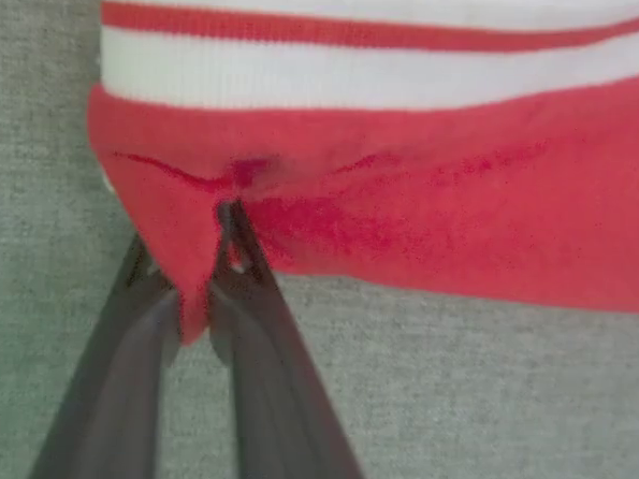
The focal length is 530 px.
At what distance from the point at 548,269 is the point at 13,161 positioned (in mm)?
105

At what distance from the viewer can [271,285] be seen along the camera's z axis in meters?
0.082

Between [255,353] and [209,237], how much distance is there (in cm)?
2.1

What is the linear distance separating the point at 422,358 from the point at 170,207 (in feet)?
0.217

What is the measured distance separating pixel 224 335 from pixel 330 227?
0.100 ft

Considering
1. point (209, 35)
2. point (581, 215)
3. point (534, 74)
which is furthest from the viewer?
point (581, 215)

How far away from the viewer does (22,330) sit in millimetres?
88

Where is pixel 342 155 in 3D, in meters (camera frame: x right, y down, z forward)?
(0.003, -0.014, 0.086)

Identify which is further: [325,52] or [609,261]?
[609,261]

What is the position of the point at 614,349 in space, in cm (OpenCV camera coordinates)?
(6.3, 2.3, 13.7)

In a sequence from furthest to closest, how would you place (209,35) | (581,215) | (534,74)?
(581,215) > (534,74) > (209,35)

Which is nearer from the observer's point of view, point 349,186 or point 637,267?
point 349,186

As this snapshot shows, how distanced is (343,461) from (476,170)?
0.062 m

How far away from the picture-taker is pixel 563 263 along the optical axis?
0.121 metres

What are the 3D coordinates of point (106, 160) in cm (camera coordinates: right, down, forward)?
(-3.2, -1.2, 7.6)

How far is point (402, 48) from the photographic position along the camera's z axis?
0.270 feet

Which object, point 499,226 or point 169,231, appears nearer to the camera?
point 169,231

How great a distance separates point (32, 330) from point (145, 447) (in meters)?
0.042

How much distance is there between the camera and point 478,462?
0.137 meters

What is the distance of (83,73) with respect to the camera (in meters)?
0.077

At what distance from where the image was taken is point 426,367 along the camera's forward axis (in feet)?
0.398

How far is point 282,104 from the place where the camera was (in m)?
0.078

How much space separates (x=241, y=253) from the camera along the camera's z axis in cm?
8.8
